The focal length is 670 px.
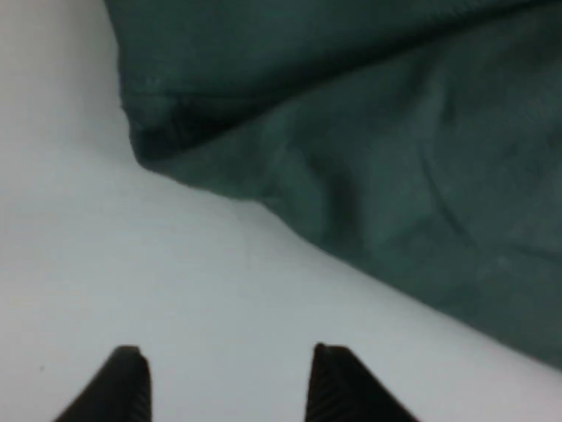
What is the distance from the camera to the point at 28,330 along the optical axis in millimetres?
184

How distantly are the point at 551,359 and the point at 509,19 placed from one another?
80 millimetres

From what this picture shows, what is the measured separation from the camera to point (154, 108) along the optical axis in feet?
0.497

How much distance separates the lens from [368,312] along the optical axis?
6.62 inches

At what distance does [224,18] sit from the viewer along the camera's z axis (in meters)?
0.143

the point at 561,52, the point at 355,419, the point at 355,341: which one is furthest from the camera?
the point at 355,341

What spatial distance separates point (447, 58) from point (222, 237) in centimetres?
6.6

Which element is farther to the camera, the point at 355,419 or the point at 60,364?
the point at 60,364

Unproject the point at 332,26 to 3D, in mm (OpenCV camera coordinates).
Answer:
(11, -39, 144)

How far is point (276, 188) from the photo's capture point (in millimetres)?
153

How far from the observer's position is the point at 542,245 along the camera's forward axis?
0.154m

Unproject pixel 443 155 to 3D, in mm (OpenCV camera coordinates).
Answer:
(35, -12, 149)

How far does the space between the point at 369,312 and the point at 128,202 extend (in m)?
0.066

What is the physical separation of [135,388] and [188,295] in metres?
0.062

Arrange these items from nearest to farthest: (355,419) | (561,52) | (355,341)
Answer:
(355,419), (561,52), (355,341)

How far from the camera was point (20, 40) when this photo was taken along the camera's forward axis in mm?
155

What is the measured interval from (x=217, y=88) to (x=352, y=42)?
0.101 feet

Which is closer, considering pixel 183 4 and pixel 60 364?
pixel 183 4

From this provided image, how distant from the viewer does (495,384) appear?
172mm

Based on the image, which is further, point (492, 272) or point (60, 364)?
point (60, 364)

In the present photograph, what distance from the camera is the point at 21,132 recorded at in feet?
0.534

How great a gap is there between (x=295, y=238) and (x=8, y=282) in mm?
81

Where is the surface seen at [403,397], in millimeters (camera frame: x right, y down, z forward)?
(31, 48, 176)
